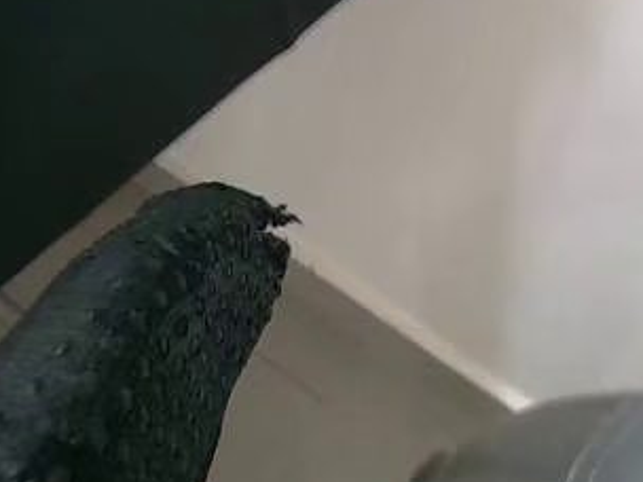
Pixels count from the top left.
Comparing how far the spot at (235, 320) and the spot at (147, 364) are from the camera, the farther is the spot at (235, 320).
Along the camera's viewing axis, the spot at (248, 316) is 98 millimeters out.
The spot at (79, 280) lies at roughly 79 millimeters from the camera.
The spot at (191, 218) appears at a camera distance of 89 millimeters.
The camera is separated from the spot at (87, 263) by 82 millimeters.
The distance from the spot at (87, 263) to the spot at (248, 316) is 22 millimeters.
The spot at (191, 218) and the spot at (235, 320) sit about 12 millimeters from each other.
